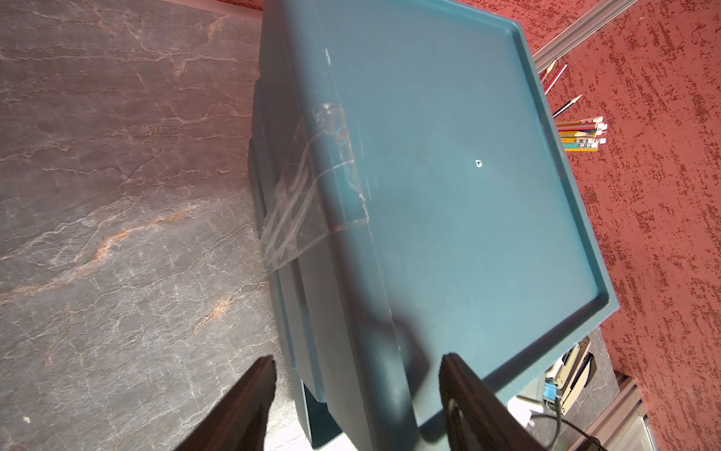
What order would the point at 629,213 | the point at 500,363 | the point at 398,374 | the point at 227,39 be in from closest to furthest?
the point at 398,374 → the point at 500,363 → the point at 227,39 → the point at 629,213

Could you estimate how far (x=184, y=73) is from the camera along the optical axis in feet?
0.976

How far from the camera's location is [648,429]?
550 millimetres

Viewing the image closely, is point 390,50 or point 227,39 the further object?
point 227,39

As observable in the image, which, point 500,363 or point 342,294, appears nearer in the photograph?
point 342,294

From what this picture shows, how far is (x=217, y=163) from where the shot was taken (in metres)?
0.293

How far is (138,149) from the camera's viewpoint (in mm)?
262

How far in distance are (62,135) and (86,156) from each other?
0.026 metres

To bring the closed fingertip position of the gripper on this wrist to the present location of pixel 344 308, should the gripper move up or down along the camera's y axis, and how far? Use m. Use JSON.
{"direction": "up", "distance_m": 0.021}

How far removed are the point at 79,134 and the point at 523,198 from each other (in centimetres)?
38.8

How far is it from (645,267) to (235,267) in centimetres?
78.8

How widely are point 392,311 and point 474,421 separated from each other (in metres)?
0.039

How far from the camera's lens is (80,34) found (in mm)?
262

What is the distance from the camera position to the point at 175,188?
269mm

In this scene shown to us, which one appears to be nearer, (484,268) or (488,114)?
(484,268)

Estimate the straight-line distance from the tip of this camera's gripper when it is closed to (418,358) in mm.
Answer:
24

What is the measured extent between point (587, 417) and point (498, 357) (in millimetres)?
591

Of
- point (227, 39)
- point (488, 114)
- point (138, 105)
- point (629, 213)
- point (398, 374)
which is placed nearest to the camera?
point (398, 374)

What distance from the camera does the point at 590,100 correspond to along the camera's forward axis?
57.6 cm

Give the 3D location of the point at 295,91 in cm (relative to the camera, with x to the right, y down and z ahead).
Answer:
(-2.6, -5.2, 10.7)

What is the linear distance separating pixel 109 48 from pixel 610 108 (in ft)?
2.847

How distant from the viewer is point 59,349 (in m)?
0.209

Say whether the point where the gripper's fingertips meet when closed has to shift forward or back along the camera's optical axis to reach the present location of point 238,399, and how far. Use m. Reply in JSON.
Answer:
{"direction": "back", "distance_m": 0.024}

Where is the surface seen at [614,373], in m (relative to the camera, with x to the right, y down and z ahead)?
(0.602, 0.328, 0.589)

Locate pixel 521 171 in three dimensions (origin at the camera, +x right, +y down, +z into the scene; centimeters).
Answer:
(10.3, -3.1, 15.9)

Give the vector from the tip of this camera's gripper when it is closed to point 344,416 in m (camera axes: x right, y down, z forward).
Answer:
(-0.006, 0.030, 0.017)

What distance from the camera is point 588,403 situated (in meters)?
0.486
